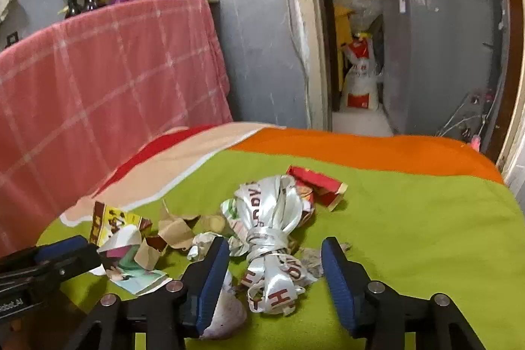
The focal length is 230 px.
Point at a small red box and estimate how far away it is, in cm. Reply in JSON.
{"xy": [316, 183], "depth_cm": 16.8}
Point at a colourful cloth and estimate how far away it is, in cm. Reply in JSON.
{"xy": [425, 232], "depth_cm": 13.7}
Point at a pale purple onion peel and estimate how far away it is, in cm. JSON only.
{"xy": [225, 312], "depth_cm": 11.8}
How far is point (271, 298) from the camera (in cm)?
10.8
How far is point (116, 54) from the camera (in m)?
0.251
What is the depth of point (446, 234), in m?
0.129
